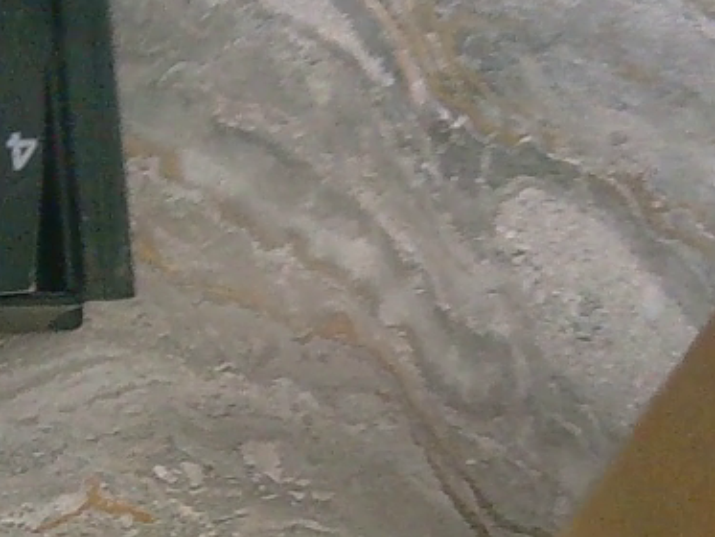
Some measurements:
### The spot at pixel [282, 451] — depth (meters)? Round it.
0.16 m

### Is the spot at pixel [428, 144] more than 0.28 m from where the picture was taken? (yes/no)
No

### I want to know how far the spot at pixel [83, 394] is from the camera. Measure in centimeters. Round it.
14 cm

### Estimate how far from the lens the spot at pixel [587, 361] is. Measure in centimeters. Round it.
21 cm

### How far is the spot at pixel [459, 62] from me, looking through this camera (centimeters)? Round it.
21 cm

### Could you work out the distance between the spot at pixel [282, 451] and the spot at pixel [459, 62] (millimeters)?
114 mm

